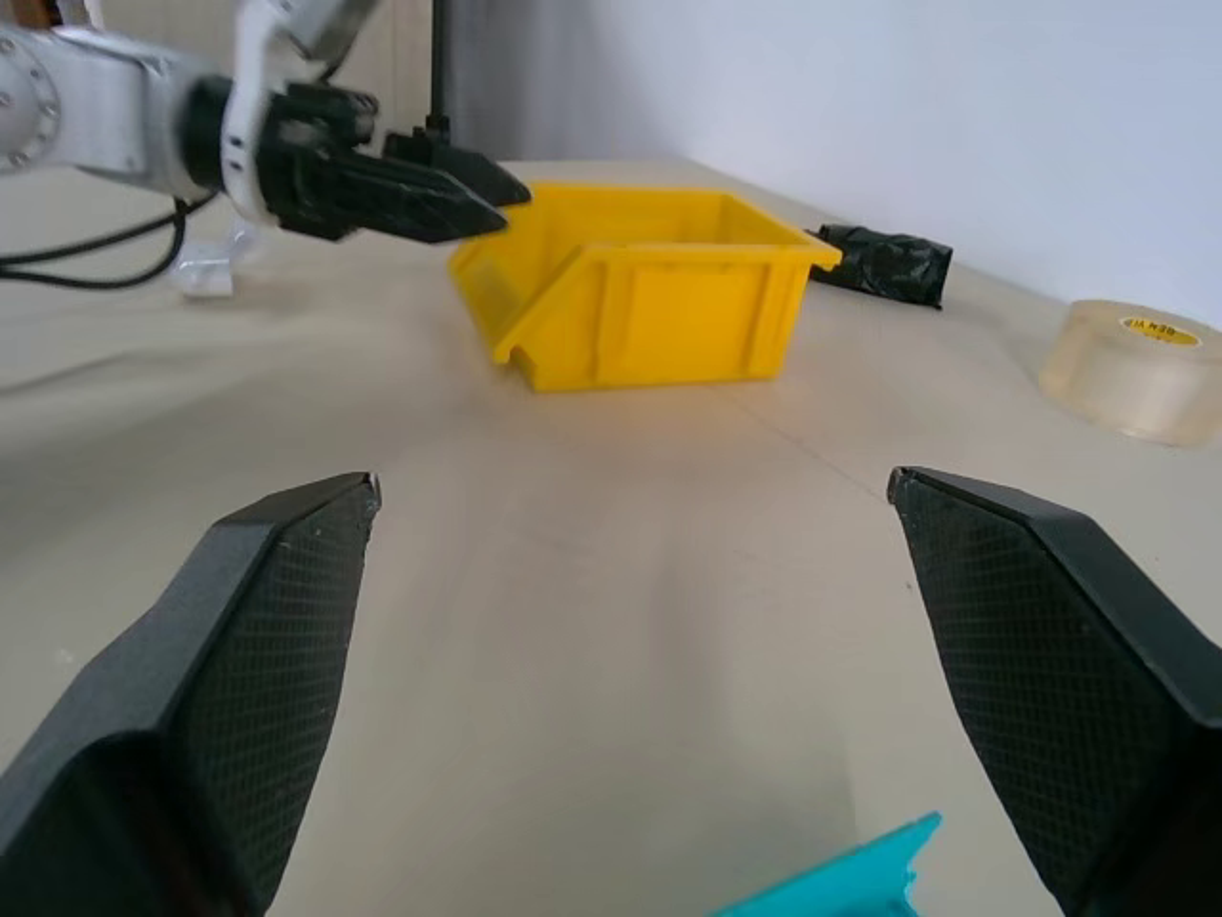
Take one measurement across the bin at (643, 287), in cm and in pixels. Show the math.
Real size ≈ 19.1 cm
Edge pixels: (459, 287), (804, 287)
Apparent size = 804 − 459 = 345 px
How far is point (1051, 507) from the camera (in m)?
0.078
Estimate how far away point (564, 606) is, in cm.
27.6
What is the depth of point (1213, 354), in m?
0.443
